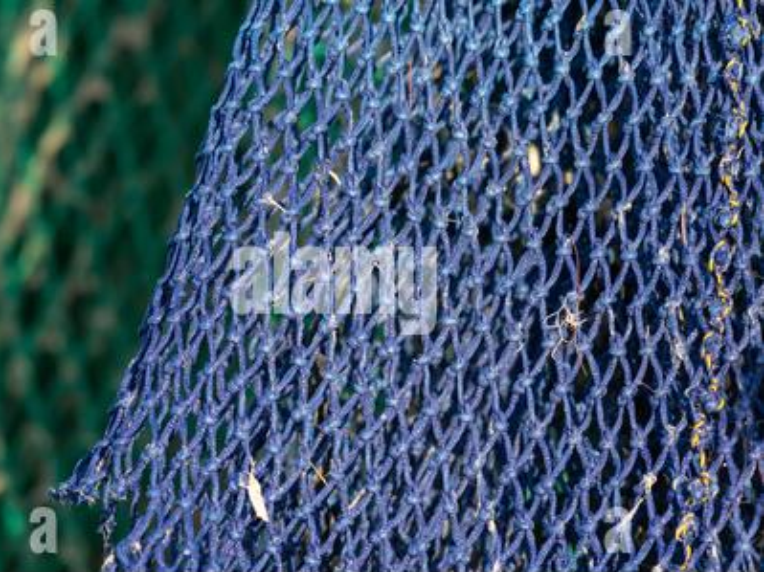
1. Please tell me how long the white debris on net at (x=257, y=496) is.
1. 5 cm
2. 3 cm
2
